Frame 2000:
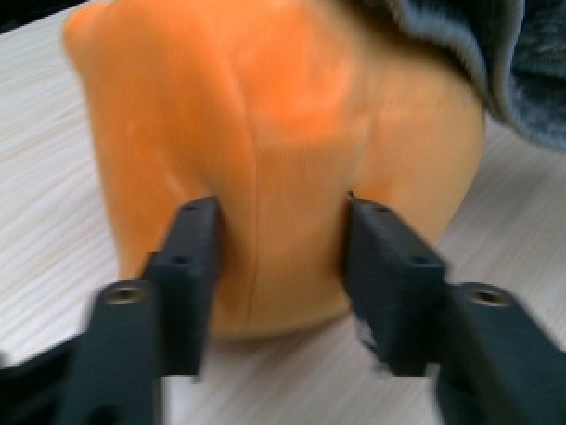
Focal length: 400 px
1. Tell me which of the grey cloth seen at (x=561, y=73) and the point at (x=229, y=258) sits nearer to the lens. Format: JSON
{"value": "point at (x=229, y=258)"}
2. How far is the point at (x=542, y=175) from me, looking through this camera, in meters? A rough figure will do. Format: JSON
{"value_m": 0.21}
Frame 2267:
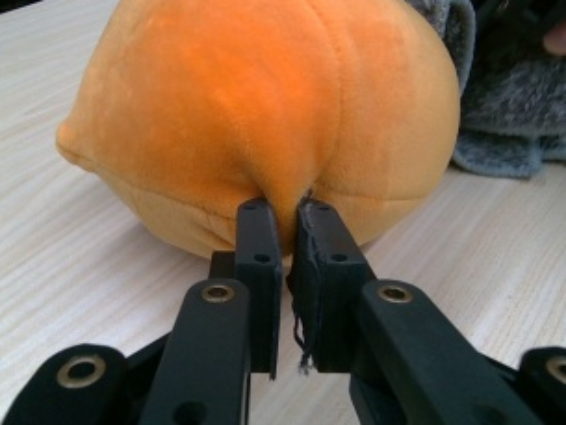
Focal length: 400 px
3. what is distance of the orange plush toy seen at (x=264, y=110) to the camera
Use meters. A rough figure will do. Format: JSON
{"value_m": 0.11}
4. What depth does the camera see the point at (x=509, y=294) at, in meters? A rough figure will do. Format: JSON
{"value_m": 0.17}
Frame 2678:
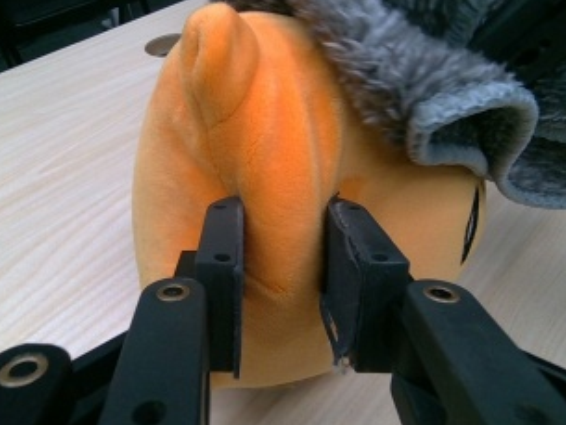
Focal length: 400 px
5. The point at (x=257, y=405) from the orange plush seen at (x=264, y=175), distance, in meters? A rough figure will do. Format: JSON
{"value_m": 0.10}
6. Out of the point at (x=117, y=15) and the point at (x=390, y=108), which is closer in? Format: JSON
{"value": "point at (x=390, y=108)"}
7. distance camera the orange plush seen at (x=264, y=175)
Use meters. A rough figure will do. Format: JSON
{"value_m": 0.10}
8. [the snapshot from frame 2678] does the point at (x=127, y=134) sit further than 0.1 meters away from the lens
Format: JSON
{"value": true}
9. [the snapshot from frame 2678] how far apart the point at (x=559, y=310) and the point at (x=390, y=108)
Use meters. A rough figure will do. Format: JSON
{"value_m": 0.14}
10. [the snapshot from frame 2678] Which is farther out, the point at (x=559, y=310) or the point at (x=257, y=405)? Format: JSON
{"value": "point at (x=559, y=310)"}
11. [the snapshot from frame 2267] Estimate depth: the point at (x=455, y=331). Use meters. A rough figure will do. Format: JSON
{"value_m": 0.07}
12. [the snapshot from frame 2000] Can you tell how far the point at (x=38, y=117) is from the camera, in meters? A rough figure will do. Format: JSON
{"value_m": 0.25}
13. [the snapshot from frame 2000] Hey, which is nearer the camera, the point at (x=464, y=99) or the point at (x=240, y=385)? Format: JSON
{"value": "point at (x=464, y=99)"}
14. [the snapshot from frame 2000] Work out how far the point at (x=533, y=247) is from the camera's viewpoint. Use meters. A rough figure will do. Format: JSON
{"value_m": 0.18}
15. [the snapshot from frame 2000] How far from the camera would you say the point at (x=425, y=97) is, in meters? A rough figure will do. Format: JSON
{"value_m": 0.12}
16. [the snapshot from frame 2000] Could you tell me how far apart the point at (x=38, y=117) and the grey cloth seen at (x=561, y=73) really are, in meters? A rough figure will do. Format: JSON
{"value_m": 0.28}
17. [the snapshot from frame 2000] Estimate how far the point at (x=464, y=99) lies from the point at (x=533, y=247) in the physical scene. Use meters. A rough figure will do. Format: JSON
{"value_m": 0.09}
